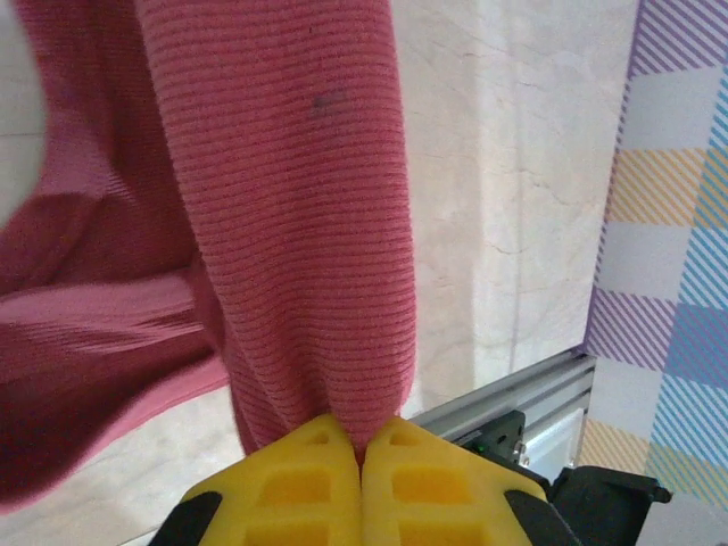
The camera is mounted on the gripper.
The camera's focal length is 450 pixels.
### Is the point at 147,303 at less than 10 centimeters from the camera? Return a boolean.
False

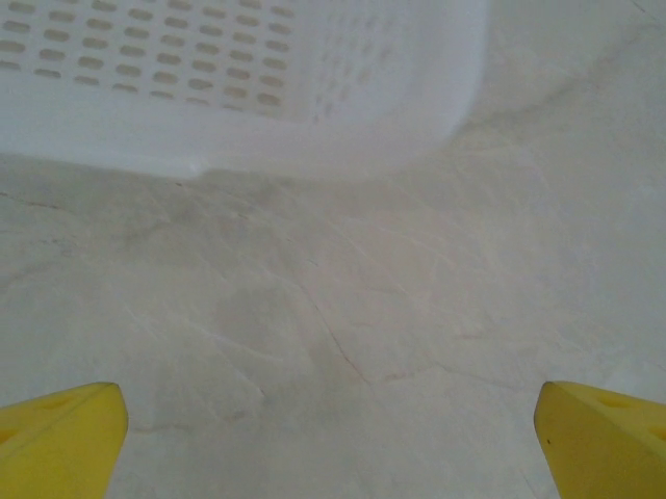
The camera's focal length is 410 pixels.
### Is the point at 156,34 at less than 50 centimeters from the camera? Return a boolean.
True

